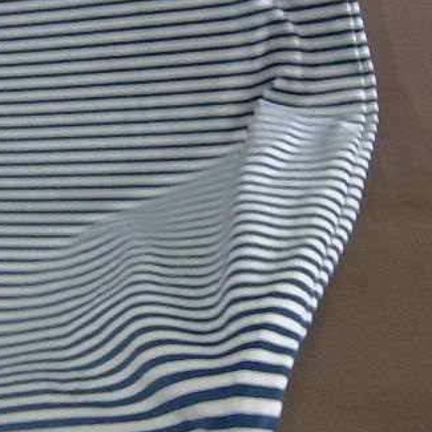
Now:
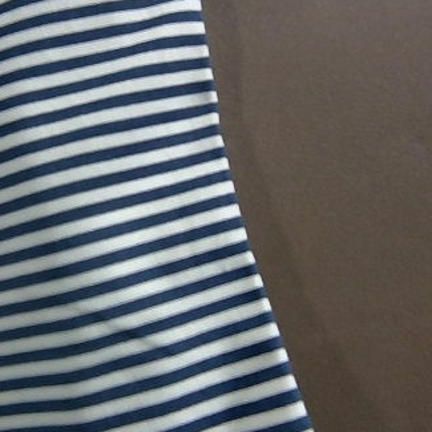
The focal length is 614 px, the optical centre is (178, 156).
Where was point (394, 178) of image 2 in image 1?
out of view
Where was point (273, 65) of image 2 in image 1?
out of view
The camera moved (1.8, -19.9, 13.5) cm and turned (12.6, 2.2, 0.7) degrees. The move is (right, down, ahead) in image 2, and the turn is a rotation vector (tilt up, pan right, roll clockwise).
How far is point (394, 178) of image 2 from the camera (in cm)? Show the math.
Match in image 1: out of view, so can't triangulate
Estimated depth: about 15.9 cm
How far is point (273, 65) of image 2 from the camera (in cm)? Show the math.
Match in image 1: out of view, so can't triangulate
Estimated depth: about 16.7 cm
